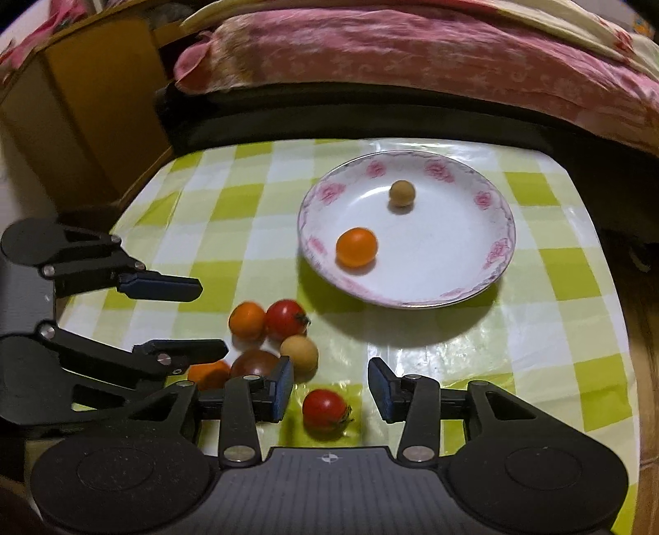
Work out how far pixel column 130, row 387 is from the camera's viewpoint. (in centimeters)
12.1 cm.
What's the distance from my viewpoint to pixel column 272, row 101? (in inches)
14.0 in.
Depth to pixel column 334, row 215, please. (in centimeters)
28.0 cm.
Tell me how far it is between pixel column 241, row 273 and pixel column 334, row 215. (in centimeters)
10.1 cm.
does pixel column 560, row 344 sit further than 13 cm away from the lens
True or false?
True.
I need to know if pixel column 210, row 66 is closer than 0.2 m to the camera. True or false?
False.
